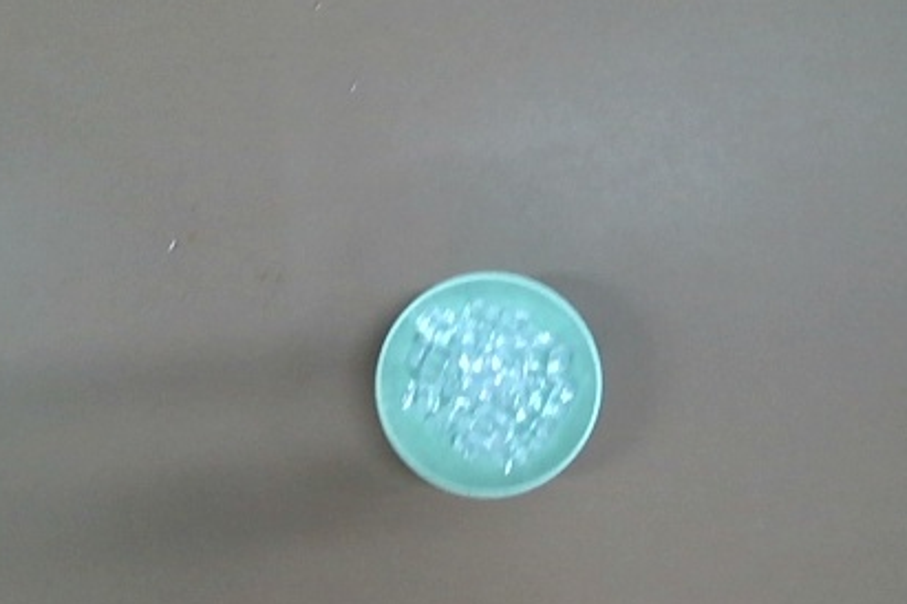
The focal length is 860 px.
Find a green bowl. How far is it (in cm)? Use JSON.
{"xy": [407, 426], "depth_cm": 53.1}
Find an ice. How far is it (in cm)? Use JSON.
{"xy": [486, 375], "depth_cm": 53.6}
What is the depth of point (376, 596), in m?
0.577
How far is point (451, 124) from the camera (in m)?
0.544
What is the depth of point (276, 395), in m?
0.563
